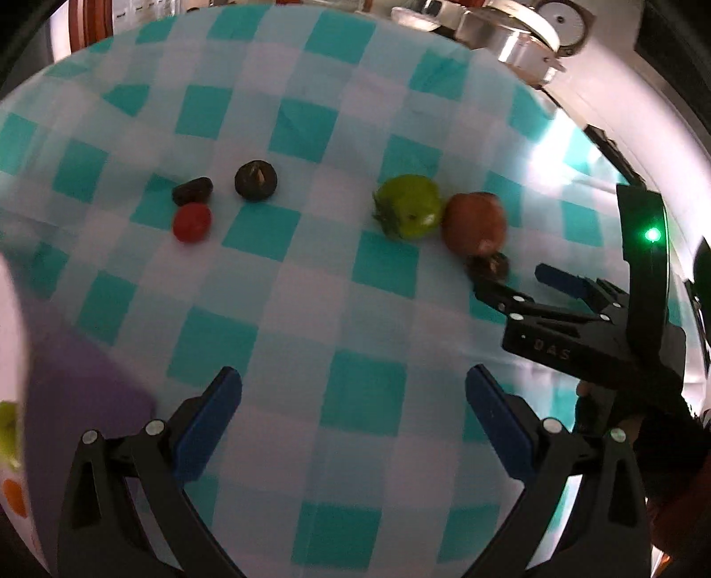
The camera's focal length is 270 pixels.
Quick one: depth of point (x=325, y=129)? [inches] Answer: Around 9.1 inches.
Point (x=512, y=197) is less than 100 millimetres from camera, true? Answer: No
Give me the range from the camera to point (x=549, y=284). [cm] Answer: The camera is 21.4 centimetres from point (x=549, y=284).
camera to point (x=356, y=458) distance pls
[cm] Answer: About 16.3 centimetres from the camera.
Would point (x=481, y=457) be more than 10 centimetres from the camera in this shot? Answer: Yes
